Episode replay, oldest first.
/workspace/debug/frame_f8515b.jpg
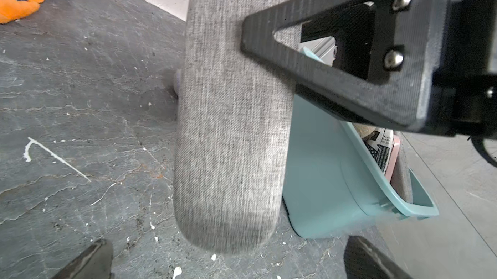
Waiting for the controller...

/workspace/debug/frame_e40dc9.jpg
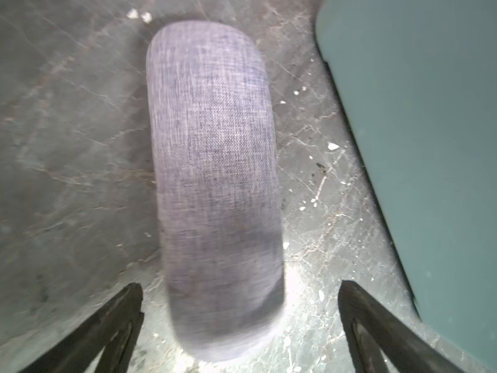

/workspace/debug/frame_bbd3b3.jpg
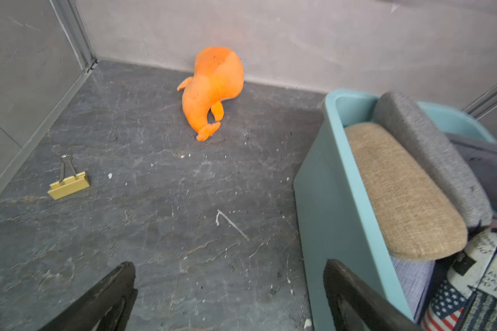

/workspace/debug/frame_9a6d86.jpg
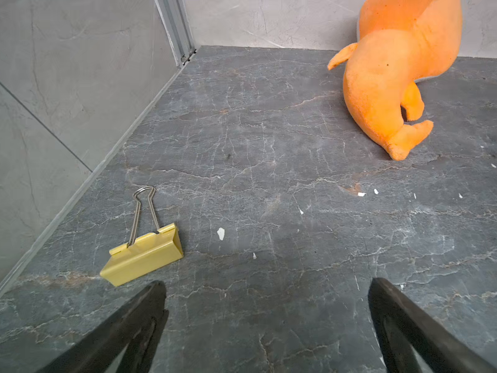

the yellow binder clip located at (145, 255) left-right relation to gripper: Left
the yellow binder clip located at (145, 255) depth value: 0.15 m
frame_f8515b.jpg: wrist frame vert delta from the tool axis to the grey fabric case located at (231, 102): Up 0.04 m
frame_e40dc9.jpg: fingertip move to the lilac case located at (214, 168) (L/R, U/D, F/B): Left 0.01 m / up 0.05 m / forward 0.02 m
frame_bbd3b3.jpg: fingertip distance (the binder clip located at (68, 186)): 0.34 m
